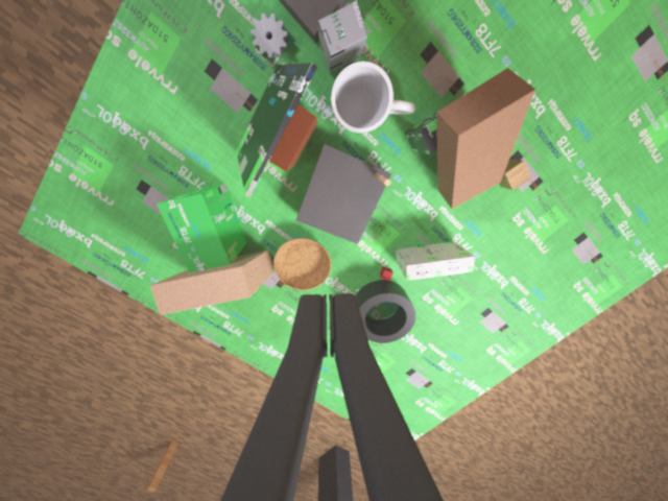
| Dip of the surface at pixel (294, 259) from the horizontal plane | 0 degrees |
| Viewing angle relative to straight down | 23 degrees |
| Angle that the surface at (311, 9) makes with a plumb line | 90 degrees |
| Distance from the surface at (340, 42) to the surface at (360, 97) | 9 cm |
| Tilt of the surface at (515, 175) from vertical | 89 degrees |
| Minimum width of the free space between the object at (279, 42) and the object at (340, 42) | 4 cm |
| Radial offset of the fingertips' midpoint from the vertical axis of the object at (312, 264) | 15 cm |
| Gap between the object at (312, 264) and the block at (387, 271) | 9 cm |
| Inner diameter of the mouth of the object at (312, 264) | 10 cm |
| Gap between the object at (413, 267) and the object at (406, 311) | 4 cm |
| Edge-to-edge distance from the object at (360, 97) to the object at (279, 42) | 8 cm |
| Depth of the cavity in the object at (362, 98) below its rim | 8 cm |
